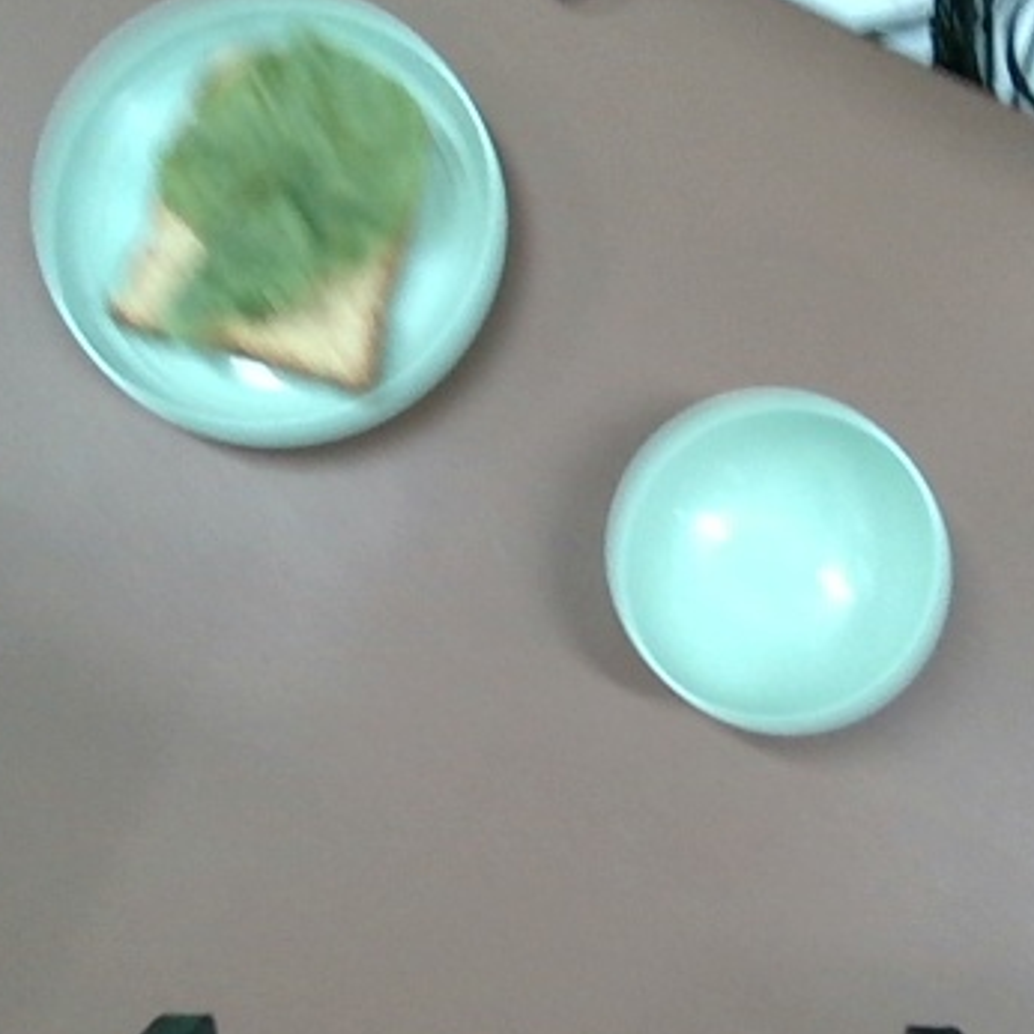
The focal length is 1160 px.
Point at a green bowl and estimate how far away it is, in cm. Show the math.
Position in the image: (781, 563)
Edge pixels: (652, 434), (904, 686)
Span in the image = √((904 - 652)² + (686 - 434)²) = 356 px
True span ≈ 14.2 cm
Distance = focal length · true span / span in the image = 1160 · 14.2 / 356 = 46.3 cm
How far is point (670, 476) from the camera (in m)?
0.482
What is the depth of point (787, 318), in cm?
52.3
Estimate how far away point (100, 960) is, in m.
0.498
